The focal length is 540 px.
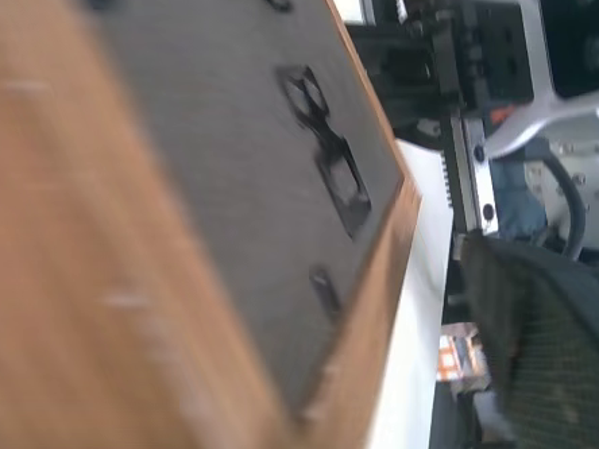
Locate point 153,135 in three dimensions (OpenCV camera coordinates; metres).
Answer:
(-0.017, -0.010, 0.060)

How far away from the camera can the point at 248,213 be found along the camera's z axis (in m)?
0.076

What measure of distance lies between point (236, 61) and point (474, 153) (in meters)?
0.126

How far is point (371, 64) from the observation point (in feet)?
0.591

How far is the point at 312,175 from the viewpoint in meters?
0.104

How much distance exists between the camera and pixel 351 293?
0.100m

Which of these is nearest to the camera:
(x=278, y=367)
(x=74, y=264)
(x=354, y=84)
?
(x=74, y=264)

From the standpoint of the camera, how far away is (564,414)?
0.229 feet

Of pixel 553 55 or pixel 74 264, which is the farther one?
pixel 553 55

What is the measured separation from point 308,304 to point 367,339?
0.069 ft

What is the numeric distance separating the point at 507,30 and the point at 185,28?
0.124 m

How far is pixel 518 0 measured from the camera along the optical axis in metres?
0.163

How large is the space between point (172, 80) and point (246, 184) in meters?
0.019

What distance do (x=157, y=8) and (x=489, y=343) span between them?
0.075 m

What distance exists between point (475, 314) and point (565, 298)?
0.030m

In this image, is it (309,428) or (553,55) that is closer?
(309,428)

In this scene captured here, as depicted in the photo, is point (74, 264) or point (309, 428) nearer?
point (74, 264)

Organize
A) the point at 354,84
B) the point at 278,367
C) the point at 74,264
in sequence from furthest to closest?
1. the point at 354,84
2. the point at 278,367
3. the point at 74,264

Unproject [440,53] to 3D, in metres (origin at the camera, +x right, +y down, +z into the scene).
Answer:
(0.047, -0.057, 0.178)

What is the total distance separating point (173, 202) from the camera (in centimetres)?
5.9

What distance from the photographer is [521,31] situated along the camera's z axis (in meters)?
0.163

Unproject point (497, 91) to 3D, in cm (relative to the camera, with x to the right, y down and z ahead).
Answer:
(6.3, -4.3, 17.3)

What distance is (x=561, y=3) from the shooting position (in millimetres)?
154
